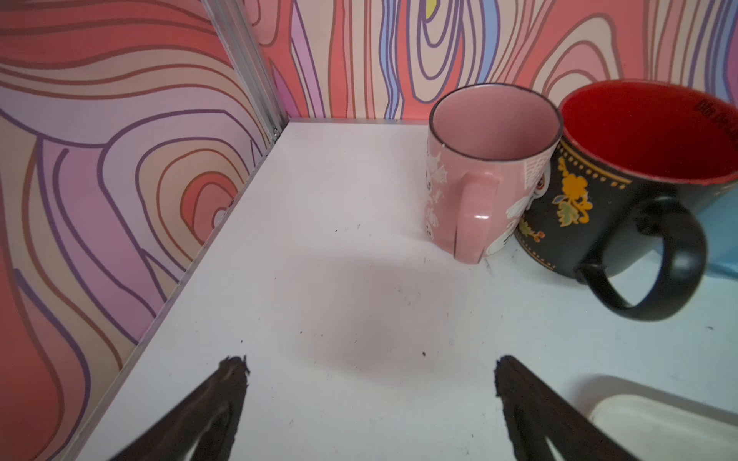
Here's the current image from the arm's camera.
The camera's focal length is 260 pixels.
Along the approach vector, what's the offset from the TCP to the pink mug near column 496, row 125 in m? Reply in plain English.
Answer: Around 0.16 m forward.
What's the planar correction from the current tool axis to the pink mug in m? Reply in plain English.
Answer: Approximately 0.10 m to the right and 0.06 m up.
